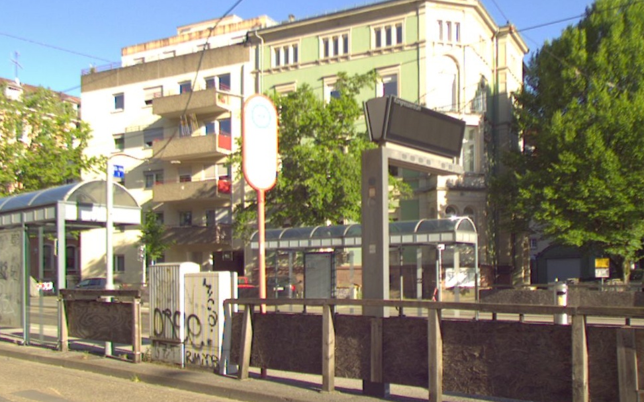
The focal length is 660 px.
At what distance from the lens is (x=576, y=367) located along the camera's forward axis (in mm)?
5494

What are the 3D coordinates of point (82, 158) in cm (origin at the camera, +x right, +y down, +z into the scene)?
(-1720, -293, 4818)

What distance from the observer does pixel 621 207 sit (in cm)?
3366

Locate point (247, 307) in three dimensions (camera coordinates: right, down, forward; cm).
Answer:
(-94, 132, 830)

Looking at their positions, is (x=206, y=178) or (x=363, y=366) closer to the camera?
(x=363, y=366)

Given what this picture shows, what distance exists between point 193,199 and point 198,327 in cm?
3316

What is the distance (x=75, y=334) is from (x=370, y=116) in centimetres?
674

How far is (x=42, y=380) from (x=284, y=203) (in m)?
23.6

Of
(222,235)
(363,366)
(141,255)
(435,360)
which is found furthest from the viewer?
(222,235)

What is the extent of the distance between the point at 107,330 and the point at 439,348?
6.11 m

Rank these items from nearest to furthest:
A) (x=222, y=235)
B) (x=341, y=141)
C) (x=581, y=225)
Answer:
(x=581, y=225) < (x=341, y=141) < (x=222, y=235)

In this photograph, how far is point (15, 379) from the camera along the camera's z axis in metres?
9.35

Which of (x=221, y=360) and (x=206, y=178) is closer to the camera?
(x=221, y=360)

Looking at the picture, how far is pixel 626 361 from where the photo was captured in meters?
5.24

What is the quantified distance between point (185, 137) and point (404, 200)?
19979 mm

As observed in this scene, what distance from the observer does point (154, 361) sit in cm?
951

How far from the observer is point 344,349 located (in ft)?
23.5

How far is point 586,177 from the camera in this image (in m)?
31.0

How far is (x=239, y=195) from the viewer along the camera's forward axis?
41.5 meters

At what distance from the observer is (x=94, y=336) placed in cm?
1056

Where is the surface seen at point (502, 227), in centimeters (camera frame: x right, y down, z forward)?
(898, 133, 3278)

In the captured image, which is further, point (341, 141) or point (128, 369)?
point (341, 141)

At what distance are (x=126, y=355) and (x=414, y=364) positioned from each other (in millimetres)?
6290
